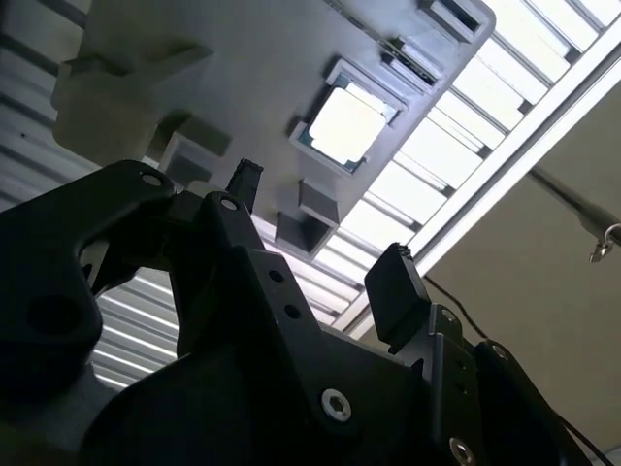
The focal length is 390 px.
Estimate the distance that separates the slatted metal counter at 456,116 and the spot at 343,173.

9.2 centimetres

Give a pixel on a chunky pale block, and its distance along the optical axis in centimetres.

112,97, 13.0 centimetres

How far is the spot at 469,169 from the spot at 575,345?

167.7 centimetres

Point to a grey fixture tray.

263,68

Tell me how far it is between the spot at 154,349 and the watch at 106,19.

not visible

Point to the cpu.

348,125

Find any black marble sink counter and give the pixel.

can't see any black marble sink counter

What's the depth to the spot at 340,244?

33.5 centimetres

